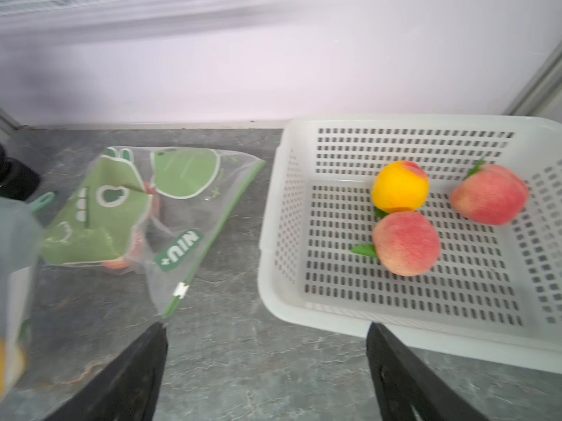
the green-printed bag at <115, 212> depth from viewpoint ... 13 inches.
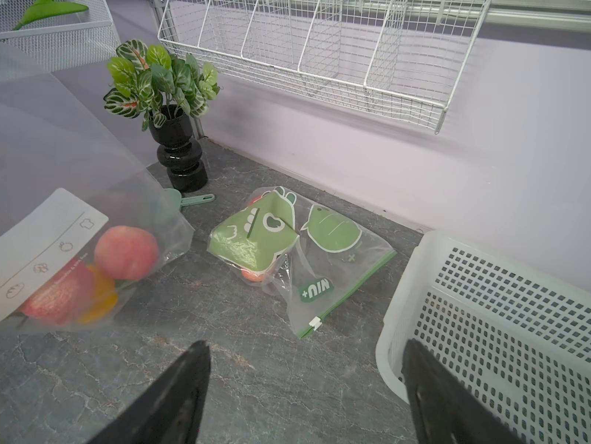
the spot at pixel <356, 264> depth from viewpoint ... 16 inches.
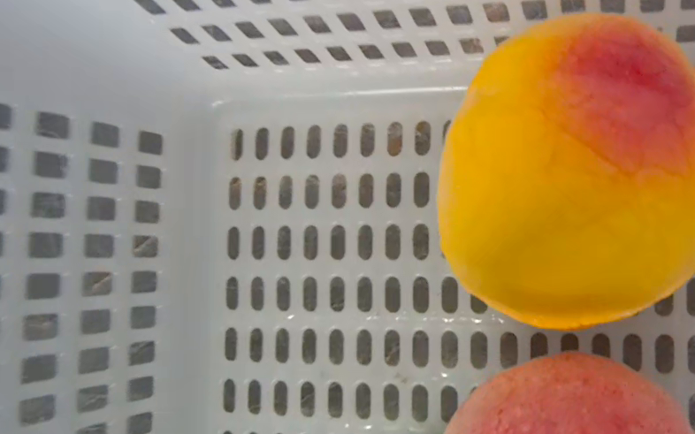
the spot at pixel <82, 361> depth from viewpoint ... 8 inches.
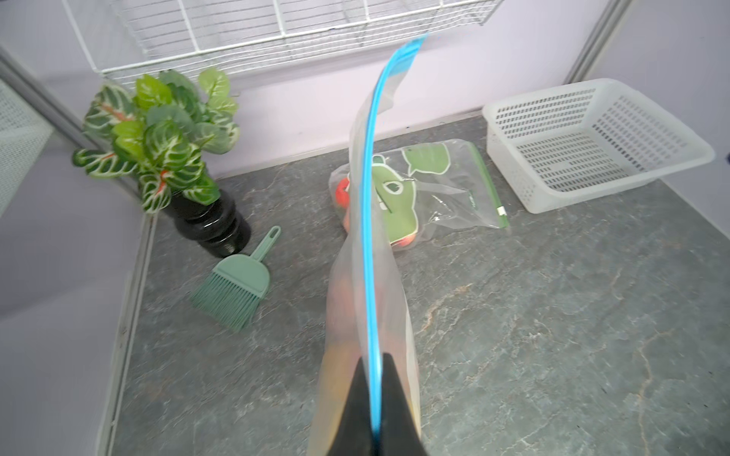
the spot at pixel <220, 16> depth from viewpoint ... 17 inches.
